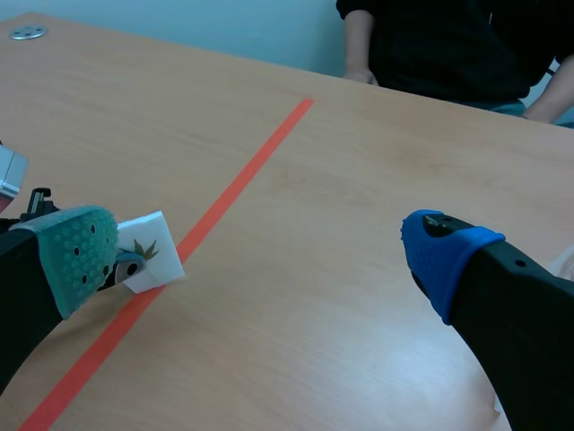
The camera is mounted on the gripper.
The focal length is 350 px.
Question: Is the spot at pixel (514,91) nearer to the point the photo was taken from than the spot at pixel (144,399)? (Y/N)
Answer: N

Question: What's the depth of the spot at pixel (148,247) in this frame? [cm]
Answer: Approx. 31.4 centimetres

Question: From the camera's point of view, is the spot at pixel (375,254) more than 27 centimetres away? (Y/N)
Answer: Y

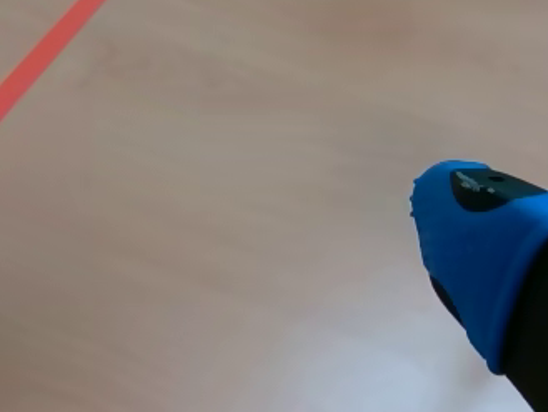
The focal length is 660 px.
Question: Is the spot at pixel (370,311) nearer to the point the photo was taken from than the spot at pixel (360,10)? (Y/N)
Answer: Y

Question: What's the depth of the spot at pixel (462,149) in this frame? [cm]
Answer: Approx. 42.9 centimetres

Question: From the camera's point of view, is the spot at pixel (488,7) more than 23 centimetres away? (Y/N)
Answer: Y

